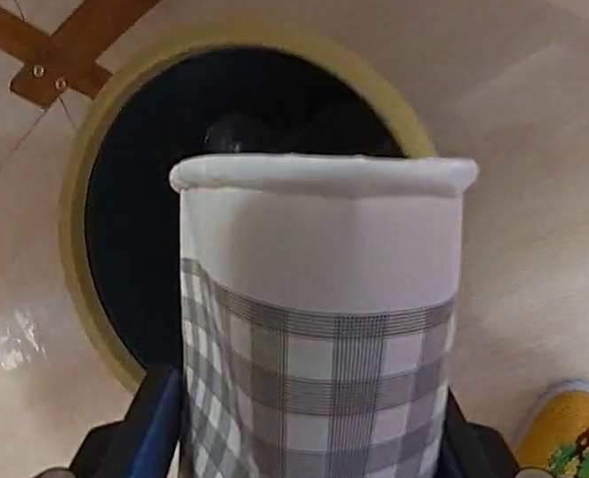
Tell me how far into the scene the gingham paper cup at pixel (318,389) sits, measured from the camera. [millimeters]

75 mm

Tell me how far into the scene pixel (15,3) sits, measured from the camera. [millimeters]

624 mm

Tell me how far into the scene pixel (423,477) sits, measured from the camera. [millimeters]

83 mm

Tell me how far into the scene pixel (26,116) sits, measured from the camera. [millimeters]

654 mm

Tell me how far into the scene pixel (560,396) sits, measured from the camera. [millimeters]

450 mm

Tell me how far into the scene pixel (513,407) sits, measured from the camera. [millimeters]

479 mm

